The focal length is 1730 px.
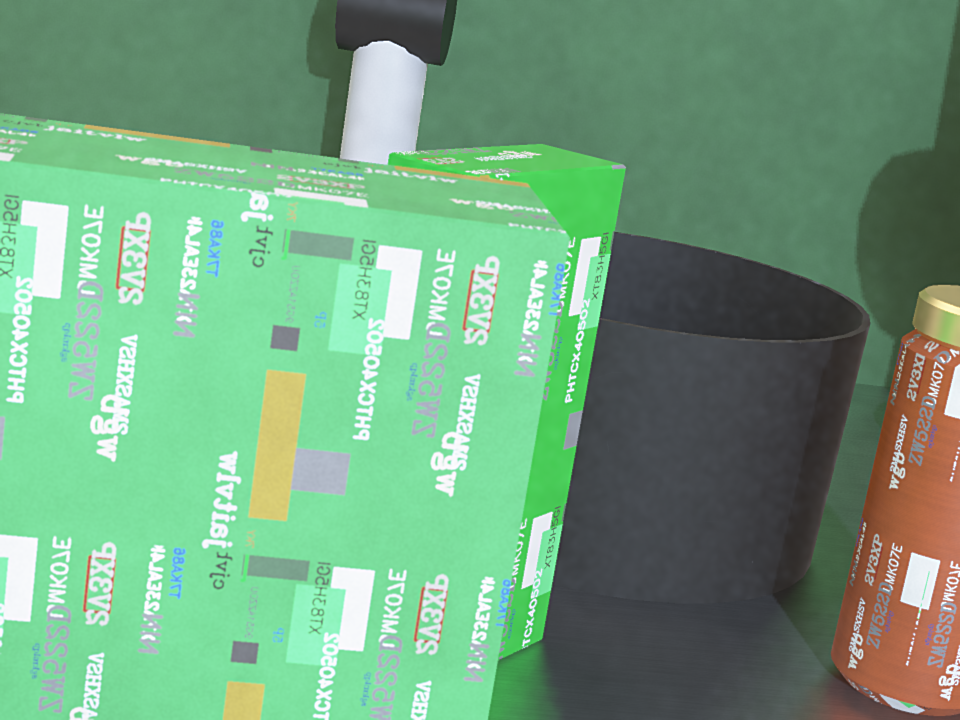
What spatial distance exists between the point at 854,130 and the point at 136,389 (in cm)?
77.8

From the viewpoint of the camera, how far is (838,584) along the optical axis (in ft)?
2.521

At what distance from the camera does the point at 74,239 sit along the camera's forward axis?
0.369 metres

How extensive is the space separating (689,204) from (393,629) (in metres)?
0.711

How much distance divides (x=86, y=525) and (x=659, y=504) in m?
0.355

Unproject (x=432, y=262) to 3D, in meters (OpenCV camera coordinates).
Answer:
(-0.010, -0.021, 0.380)

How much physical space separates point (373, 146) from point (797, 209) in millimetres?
294

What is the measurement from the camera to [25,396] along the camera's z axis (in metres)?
0.377

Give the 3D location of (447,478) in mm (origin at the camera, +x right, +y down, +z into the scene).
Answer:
(-7, 27, 394)

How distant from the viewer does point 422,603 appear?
40.2 cm

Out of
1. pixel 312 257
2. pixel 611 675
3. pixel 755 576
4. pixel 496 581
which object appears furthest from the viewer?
pixel 755 576

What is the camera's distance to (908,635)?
638 millimetres

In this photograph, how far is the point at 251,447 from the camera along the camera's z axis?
38.7cm

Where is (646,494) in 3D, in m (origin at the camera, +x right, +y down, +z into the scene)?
(0.067, 0.054, 0.702)

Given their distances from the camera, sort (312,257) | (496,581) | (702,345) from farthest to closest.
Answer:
(702,345) → (496,581) → (312,257)

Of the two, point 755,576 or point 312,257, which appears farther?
point 755,576

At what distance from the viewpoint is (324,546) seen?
395mm

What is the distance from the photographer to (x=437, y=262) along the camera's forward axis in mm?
380

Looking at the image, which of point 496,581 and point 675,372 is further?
point 675,372

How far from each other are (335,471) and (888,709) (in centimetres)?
33.6

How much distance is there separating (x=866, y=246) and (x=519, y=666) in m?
0.550

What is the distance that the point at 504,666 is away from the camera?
63.5 cm
